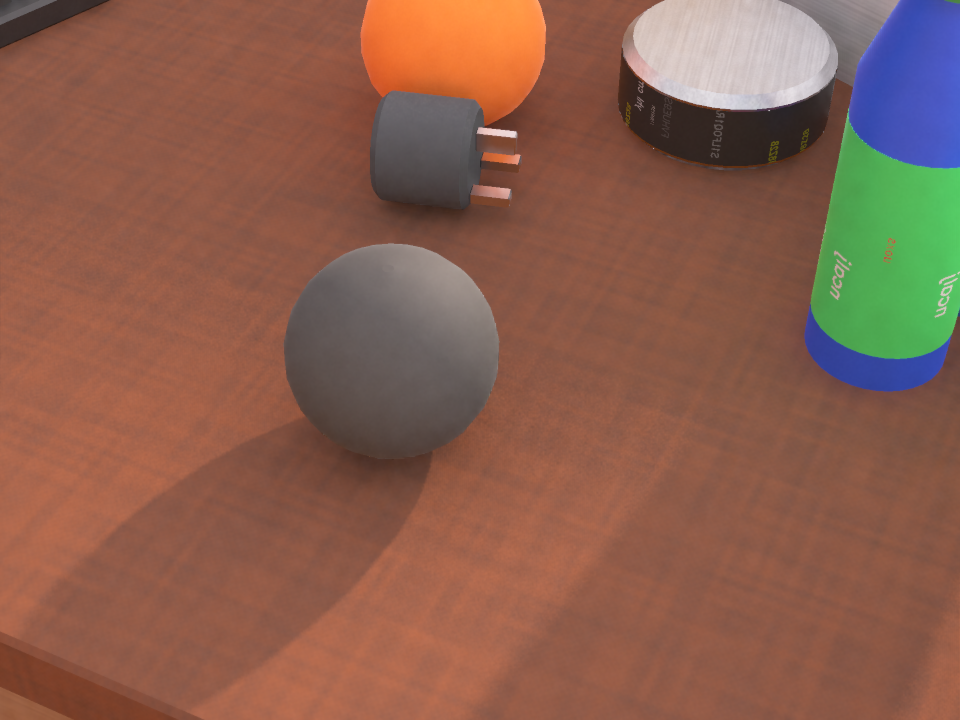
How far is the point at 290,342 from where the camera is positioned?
0.468m

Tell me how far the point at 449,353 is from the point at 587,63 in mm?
250

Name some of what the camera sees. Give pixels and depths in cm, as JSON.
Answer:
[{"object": "plug", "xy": [438, 152], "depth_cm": 56.2}]

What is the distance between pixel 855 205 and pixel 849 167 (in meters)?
0.012

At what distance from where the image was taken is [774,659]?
440 mm

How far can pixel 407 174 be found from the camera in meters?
0.568

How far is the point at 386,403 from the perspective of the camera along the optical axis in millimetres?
453

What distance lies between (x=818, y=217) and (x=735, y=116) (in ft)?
0.162

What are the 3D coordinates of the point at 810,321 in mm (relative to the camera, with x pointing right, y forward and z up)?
(112, 528, 13)

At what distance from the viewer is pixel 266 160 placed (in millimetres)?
613

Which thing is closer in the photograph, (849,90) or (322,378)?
(322,378)

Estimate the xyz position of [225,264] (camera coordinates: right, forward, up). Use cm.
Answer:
(-9.3, 56.6, 3.5)

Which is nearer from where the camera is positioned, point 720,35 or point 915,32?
point 915,32

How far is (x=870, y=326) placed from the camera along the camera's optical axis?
502 mm

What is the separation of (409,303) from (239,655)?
4.39 inches

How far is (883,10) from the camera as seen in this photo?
24.48 inches

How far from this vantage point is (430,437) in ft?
1.531

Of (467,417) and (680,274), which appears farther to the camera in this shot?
(680,274)
